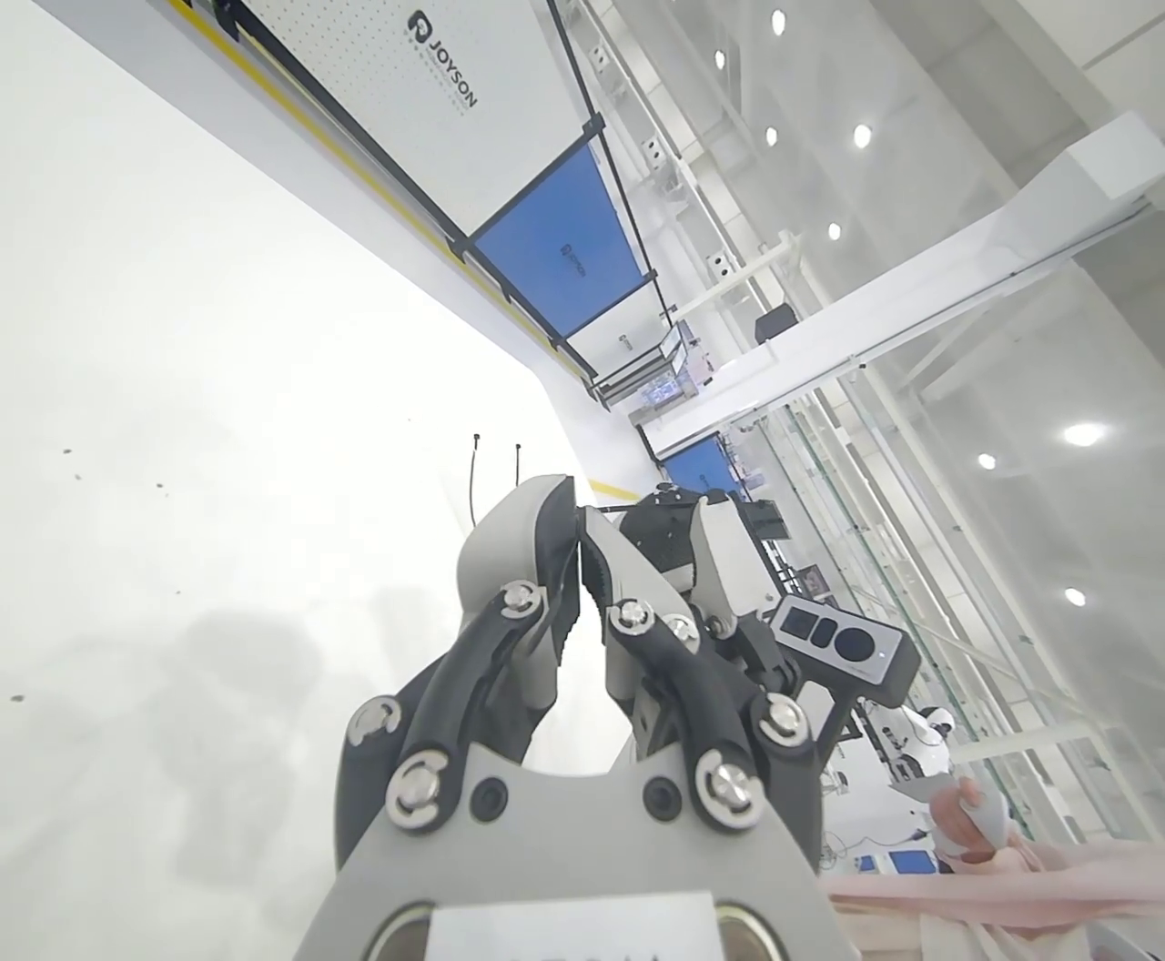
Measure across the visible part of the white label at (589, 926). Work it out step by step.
Real span: about 3.3 cm
Edges: (430, 926), (716, 926)
Span in pixels = 716 - 430 = 286 px
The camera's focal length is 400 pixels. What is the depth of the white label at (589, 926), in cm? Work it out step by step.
Depth = focal length * real span / span in pixels = 400 * 3.3 / 286 = 4.6 cm
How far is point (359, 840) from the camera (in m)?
0.060
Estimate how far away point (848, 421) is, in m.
4.019
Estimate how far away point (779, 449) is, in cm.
422.1
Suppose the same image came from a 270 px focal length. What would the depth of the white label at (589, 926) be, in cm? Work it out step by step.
Depth = focal length * real span / span in pixels = 270 * 3.3 / 286 = 3.1 cm
